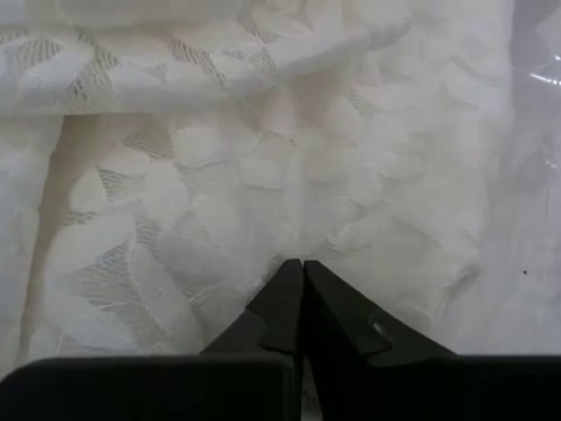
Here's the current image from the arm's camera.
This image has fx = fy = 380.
how far the spot at (113,244) from the spot at (143,338)
1: 1.1 in
2: 0.5 in
1
Distance from the spot at (291,222) to the spot at (430,271)?
1: 1.9 in
2: 4.0 in
1
For this image, determine the depth of the spot at (113,244).
1: 1.0 in
2: 2.0 in
3: 4.1 in
4: 8.2 in
3
Distance of the spot at (449,103) from the lens?
1: 2.8 in
2: 11.9 in
3: 24.4 in
4: 5.8 in
4
